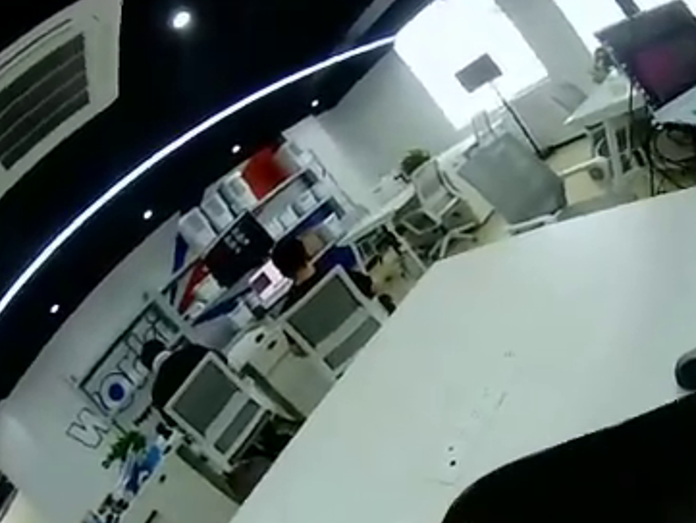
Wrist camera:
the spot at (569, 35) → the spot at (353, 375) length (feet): 15.2
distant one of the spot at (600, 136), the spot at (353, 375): spot at (600, 136)
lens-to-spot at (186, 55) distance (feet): 9.6
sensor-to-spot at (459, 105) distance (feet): 17.1
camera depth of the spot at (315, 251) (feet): 18.0
